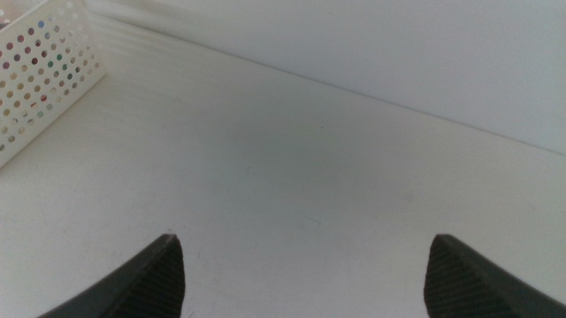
### is the spot at (88, 102) behind the spot at (43, 198) depth-wise
yep

### Say the depth of the spot at (440, 55). (in centimeters) Just the number.
48.5

### If I drew a straight line from the spot at (440, 55) to the spot at (14, 178), how long would it be, in centimeters? Just the number.
54.0

### So how far away from us is the spot at (285, 189) in this picture, in centimeters? Just the number.
48.0

### Looking at this photo, what's the depth of the spot at (127, 234), in centimeters? Just the number.
44.4

### How far does the spot at (135, 61) lie from the point of view of this shot, in centimeters? Just the number.
63.2

### Give me the range from the camera to the spot at (14, 178). (in centimeters) Just the number.
49.1

